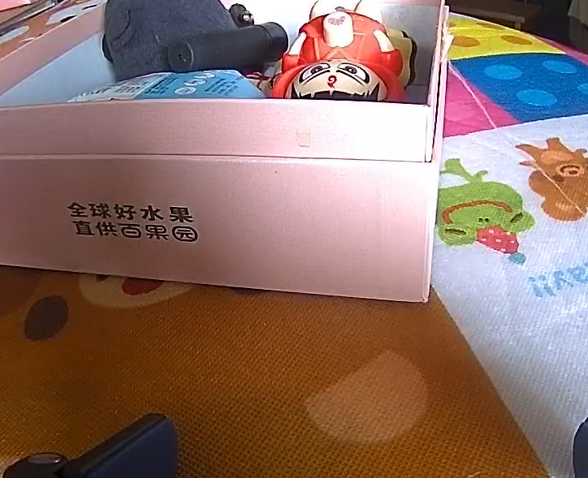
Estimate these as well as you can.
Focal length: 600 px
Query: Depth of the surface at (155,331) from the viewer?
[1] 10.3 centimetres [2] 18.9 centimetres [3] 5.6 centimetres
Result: 2
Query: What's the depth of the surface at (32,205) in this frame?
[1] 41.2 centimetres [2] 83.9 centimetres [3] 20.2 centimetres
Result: 3
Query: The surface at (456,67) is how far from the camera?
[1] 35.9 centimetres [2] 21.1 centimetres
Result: 1
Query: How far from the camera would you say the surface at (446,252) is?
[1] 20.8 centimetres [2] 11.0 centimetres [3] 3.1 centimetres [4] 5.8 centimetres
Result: 1
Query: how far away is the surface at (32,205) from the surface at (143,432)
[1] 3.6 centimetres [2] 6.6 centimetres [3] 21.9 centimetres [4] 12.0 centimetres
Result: 4
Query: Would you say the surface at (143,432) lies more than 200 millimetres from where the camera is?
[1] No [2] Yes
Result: 1
